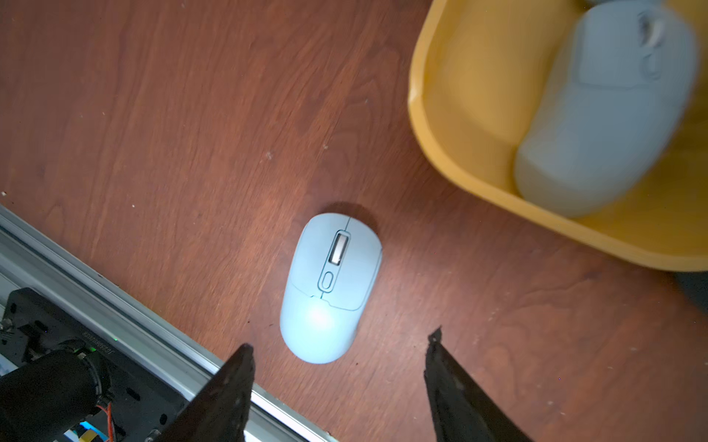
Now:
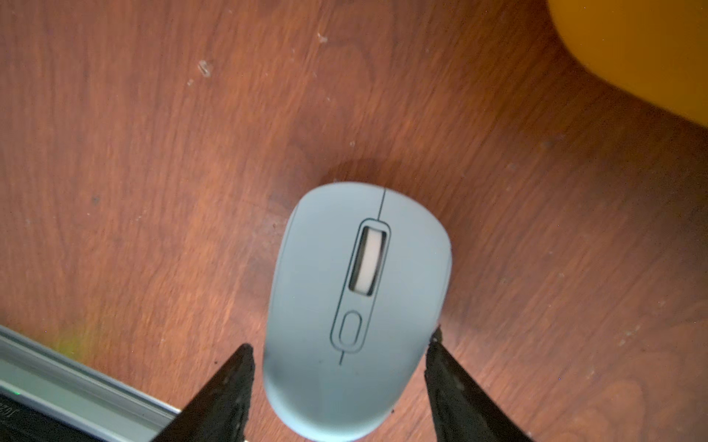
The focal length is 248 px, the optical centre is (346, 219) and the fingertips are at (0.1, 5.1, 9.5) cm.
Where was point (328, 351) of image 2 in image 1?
[316, 291]
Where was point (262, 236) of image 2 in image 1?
[287, 241]
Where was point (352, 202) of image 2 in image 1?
[333, 222]
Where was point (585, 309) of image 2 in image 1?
[465, 295]
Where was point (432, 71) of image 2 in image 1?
[375, 164]
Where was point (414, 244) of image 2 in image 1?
[362, 244]
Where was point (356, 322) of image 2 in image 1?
[330, 277]
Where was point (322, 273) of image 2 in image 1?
[315, 255]
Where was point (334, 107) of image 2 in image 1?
[329, 177]
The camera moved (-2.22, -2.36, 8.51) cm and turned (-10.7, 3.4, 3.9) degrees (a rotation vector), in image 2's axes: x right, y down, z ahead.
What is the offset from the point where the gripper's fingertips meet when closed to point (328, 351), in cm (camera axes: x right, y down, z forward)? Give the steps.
In image 1: (316, 291)
Lens distortion: small
With the camera's turn undone = (316, 291) rotated by (10.7, -3.4, -3.9) degrees = (306, 246)
Disparity in y = 246 - 351 = -105 px
Pixels from centre = 246 - 219 = 27 px
Depth = (focal length · move down - pixels from centre · move ahead) / disparity = (248 · (-2.36) - 27 · 8.51) / (-105) = (-585.28 - 229.77) / (-105) = -815.05 / (-105) = 7.8 cm
Right of the camera ≈ -0.6 cm
Down from the camera ≈ 3.9 cm
From the fingertips = (right, down, depth) - fingertips = (-0.6, 3.9, 7.8) - (0.1, 5.1, 9.5) = (-0.7, -1.2, -1.7) cm
Is that point where the fingertips would close? no
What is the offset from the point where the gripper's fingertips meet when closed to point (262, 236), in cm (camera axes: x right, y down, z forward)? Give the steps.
In image 1: (287, 241)
Lens distortion: small
With the camera's turn undone = (287, 241) rotated by (10.7, -3.4, -3.9) degrees = (271, 199)
Disparity in y = 199 - 236 = -37 px
Pixels from centre = 199 - 219 = -20 px
Depth = (focal length · move down - pixels from centre · move ahead) / disparity = (248 · (-2.36) - (-20) · 8.51) / (-37) = (-585.28 - (-170.2)) / (-37) = -415.08 / (-37) = 11.2 cm
Right of the camera = (x - centre x) · depth / focal length = (262 - 346) · 11.2 / 248 = -3.8 cm
Down from the camera = (y - centre y) · depth / focal length = (236 - 219) · 11.2 / 248 = 0.8 cm
From the fingertips = (right, down, depth) - fingertips = (-3.8, 0.8, 11.2) - (0.1, 5.1, 9.5) = (-3.9, -4.3, 1.7) cm
Is that point where the fingertips would close? no
